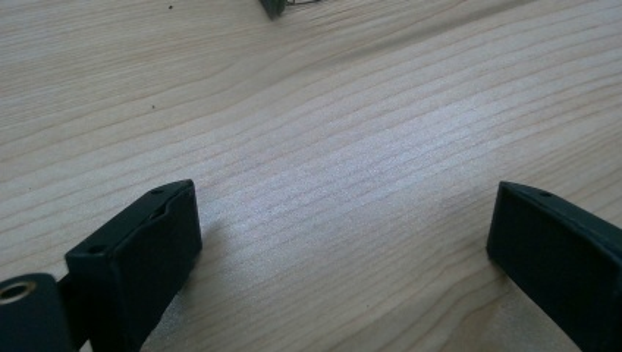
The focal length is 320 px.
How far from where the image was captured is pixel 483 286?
0.09 m

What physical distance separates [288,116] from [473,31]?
0.10 m

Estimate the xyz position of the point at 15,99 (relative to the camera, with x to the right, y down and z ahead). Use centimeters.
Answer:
(-11.6, -3.0, 12.5)

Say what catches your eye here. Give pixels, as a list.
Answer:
- basket (273, 6)

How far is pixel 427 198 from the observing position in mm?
107

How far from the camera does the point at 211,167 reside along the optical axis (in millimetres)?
112

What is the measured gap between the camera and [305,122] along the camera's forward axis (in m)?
0.12

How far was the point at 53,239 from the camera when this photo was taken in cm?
10.0

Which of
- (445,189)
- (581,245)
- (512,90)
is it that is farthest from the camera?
(512,90)

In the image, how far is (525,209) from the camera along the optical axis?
0.07 meters

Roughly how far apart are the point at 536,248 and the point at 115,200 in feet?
0.40

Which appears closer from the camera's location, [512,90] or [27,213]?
[27,213]

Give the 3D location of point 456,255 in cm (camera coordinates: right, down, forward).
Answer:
(4.6, 2.5, 9.8)

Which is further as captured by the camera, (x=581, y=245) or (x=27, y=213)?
(x=27, y=213)

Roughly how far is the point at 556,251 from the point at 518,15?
13.1cm

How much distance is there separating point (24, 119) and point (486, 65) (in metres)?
0.19

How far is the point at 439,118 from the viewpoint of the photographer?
12.2 cm

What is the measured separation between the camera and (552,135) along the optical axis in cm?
11.8
